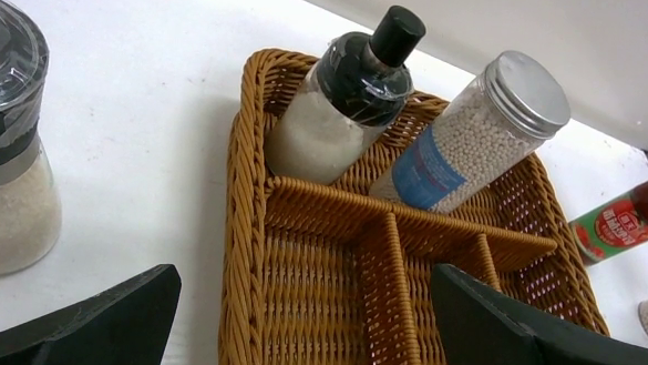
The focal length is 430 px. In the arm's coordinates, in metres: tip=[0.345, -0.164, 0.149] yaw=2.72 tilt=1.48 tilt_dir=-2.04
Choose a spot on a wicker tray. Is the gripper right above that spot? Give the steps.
Wicker tray: at (233, 289)
Where the gripper would land: (236, 339)
Error right in the picture ≈ -0.005 m
Error up in the picture ≈ 0.025 m
Picture right, in the arm's axes = (cos(yaw), sin(yaw)) = (cos(2.72), sin(2.72)) = (-0.912, 0.409)
Picture up, in the arm's axes = (-sin(yaw), cos(yaw)) = (-0.409, -0.912)
Move = error right · picture right + error up · picture up = -0.005 · (-0.912, 0.409) + 0.025 · (-0.409, -0.912) = (-0.006, -0.025) m
New position = tip + move = (0.345, -0.164) + (-0.006, -0.025) = (0.339, -0.189) m
Length of the move = √((-0.006)² + (-0.025)²) = 0.026 m
Lined up (within 0.02 m)? 0.026 ≥ 0.02, so no
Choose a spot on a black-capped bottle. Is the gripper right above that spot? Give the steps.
Black-capped bottle: at (348, 87)
Where the gripper would land: (236, 339)
Error right in the picture ≈ 0.036 m
Error up in the picture ≈ 0.140 m
Picture right, in the arm's axes = (cos(yaw), sin(yaw)) = (cos(2.72), sin(2.72)) = (-0.912, 0.409)
Picture up, in the arm's axes = (-sin(yaw), cos(yaw)) = (-0.409, -0.912)
Move = error right · picture right + error up · picture up = 0.036 · (-0.912, 0.409) + 0.140 · (-0.409, -0.912) = (-0.090, -0.113) m
New position = tip + move = (0.345, -0.164) + (-0.090, -0.113) = (0.255, -0.277) m
Length of the move = √((-0.090)² + (-0.113)²) = 0.144 m
Lined up (within 0.02 m)? 0.144 ≥ 0.02, so no
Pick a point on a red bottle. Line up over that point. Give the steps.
Red bottle: at (624, 221)
Where the gripper would land: (236, 339)
Error right in the picture ≈ 0.372 m
Error up in the picture ≈ 0.168 m
Picture right, in the arm's axes = (cos(yaw), sin(yaw)) = (cos(2.72), sin(2.72)) = (-0.912, 0.409)
Picture up, in the arm's axes = (-sin(yaw), cos(yaw)) = (-0.409, -0.912)
Move = error right · picture right + error up · picture up = 0.372 · (-0.912, 0.409) + 0.168 · (-0.409, -0.912) = (-0.408, -0.001) m
New position = tip + move = (0.345, -0.164) + (-0.408, -0.001) = (-0.063, -0.165) m
Length of the move = √((-0.408)² + (-0.001)²) = 0.408 m
Lined up already (within 0.02 m)? 0.408 ≥ 0.02, so no
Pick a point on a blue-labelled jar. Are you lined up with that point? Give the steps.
Blue-labelled jar: at (470, 138)
Where the gripper would land: (236, 339)
Error right in the picture ≈ 0.116 m
Error up in the picture ≈ 0.125 m
Picture right, in the arm's axes = (cos(yaw), sin(yaw)) = (cos(2.72), sin(2.72)) = (-0.912, 0.409)
Picture up, in the arm's axes = (-sin(yaw), cos(yaw)) = (-0.409, -0.912)
Move = error right · picture right + error up · picture up = 0.116 · (-0.912, 0.409) + 0.125 · (-0.409, -0.912) = (-0.157, -0.067) m
New position = tip + move = (0.345, -0.164) + (-0.157, -0.067) = (0.188, -0.231) m
Length of the move = √((-0.157)² + (-0.067)²) = 0.171 m
Lined up (within 0.02 m)? 0.171 ≥ 0.02, so no
